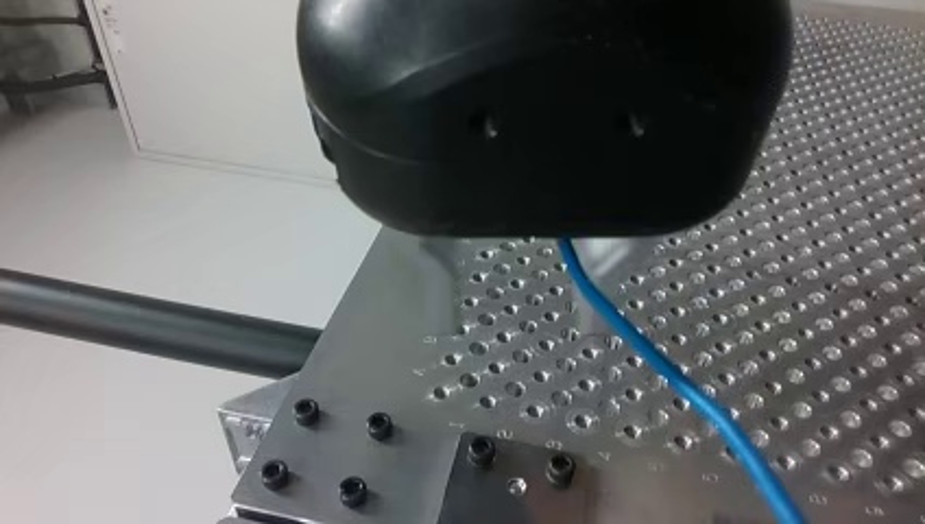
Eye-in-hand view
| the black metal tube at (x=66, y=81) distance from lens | 177.2cm |
